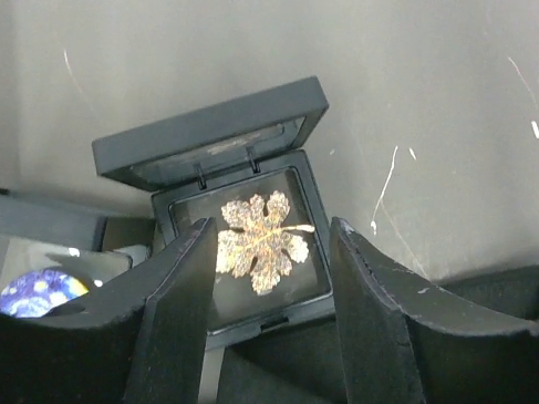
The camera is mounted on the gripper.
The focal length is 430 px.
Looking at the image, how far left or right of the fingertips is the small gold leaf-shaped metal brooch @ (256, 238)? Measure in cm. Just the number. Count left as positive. +0.6
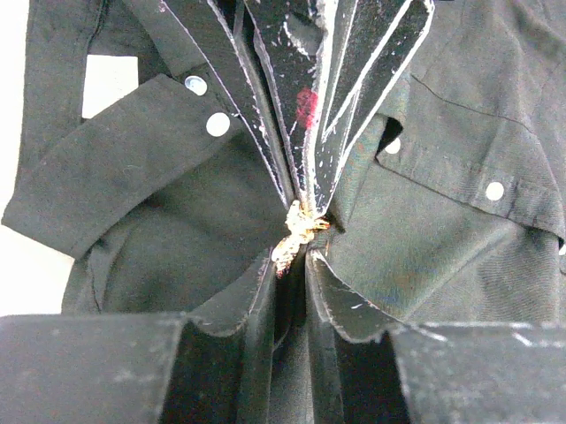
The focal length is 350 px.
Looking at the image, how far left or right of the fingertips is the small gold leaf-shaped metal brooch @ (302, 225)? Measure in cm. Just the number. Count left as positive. -0.5
